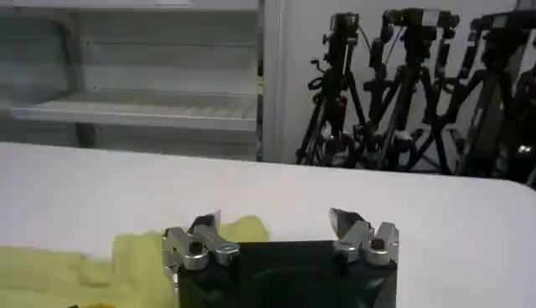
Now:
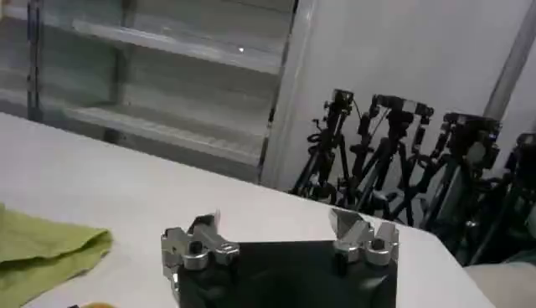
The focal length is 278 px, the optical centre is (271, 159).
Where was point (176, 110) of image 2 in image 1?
[149, 83]
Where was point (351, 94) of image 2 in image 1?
[356, 16]
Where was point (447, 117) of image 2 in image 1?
[475, 24]
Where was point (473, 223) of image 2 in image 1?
[528, 148]
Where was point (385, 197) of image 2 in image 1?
[410, 137]
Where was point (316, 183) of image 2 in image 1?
[330, 137]
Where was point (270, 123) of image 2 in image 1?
[260, 78]
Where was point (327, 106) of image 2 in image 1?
[326, 40]
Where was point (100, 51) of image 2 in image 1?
[36, 29]
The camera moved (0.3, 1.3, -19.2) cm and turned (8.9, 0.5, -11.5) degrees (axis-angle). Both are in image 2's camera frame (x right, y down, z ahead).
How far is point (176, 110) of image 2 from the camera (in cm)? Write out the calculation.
In image 1: (149, 83)
Lens distortion: small
With the camera's turn undone = (149, 83) rotated by (-8.9, -0.5, 11.5) degrees = (163, 105)
Parallax in x = 163 - 176 = -13 px
Pixels from centre = 163 - 271 = -108 px
Depth = (focal length * move right - pixels from centre * move ahead) / parallax = (278 * 0.3 - (-108) * (-19.2)) / (-13) = (83.4 - 2073.6) / (-13) = -1990.2 / (-13) = 153.1 cm
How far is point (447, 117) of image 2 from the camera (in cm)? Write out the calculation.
In image 1: (475, 24)
Lens distortion: small
With the camera's turn undone = (475, 24) rotated by (-8.9, -0.5, 11.5) degrees = (479, 114)
Parallax in x = 479 - 447 = 32 px
Pixels from centre = 479 - 271 = 208 px
Depth = (focal length * move right - pixels from centre * move ahead) / parallax = (278 * 0.3 - 208 * (-19.2)) / 32 = (83.4 - (-3993.6)) / 32 = 4077 / 32 = 127.4 cm
